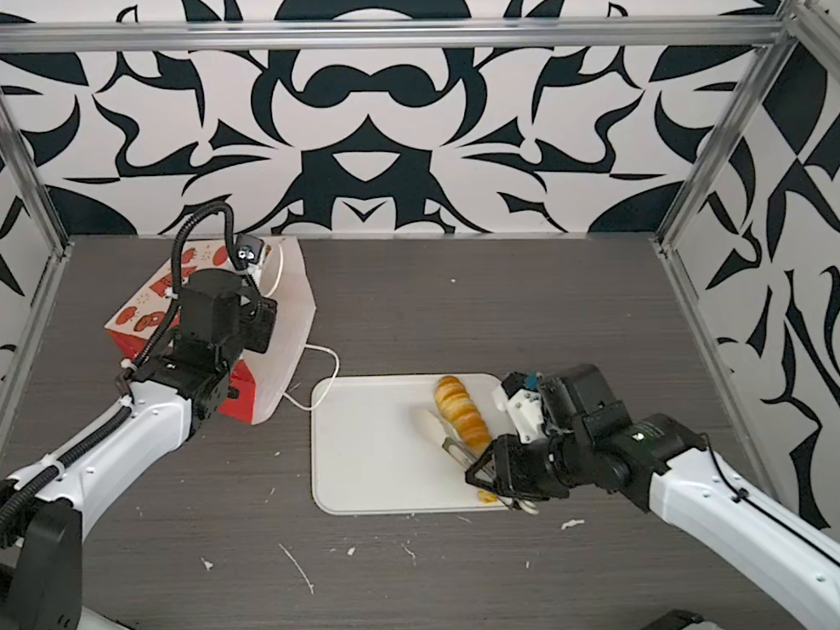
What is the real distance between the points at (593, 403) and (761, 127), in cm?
67.2
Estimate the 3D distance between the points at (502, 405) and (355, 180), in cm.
54.6
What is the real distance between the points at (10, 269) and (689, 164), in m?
1.214
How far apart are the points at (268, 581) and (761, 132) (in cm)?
100.3
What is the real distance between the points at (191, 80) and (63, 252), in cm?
45.1
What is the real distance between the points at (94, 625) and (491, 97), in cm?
92.1
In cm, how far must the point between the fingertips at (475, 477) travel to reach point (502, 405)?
10.3
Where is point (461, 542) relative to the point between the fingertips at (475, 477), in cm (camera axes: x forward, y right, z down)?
5.9, -0.7, 10.4
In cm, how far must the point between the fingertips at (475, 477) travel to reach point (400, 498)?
13.0
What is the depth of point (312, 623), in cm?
81.1
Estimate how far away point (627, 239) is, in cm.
125.0
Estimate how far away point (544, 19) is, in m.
0.954
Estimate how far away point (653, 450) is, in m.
0.582
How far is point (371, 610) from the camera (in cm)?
81.5
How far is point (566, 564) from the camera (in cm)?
85.7
